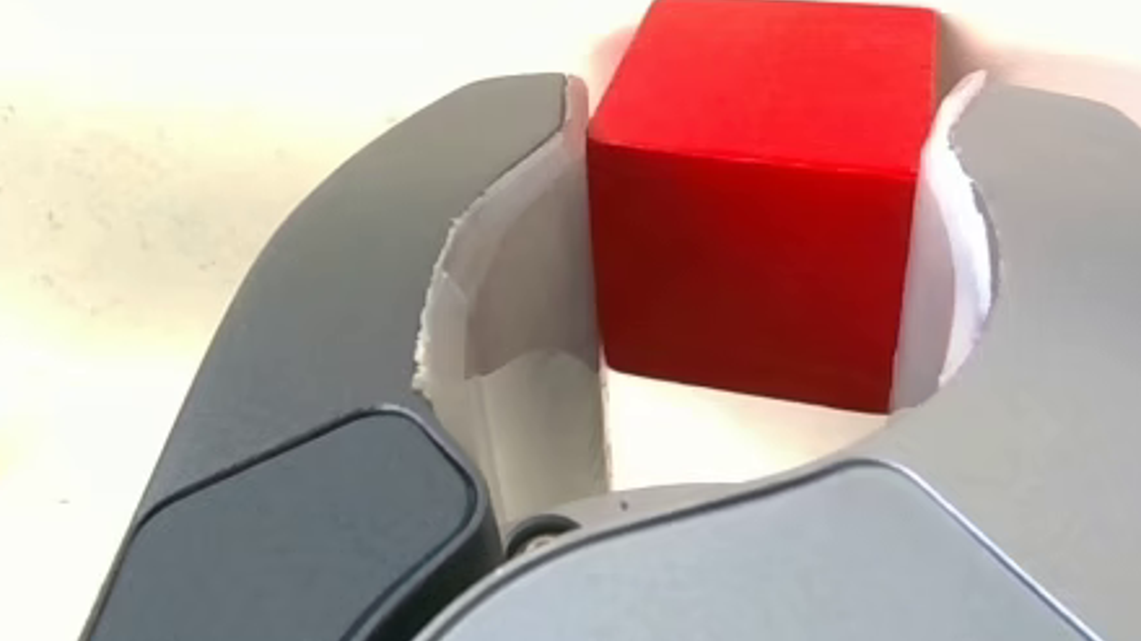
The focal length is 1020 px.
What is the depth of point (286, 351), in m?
0.08
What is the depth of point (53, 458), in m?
0.30
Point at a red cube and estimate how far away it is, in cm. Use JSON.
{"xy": [758, 128], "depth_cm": 11.6}
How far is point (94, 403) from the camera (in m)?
0.28
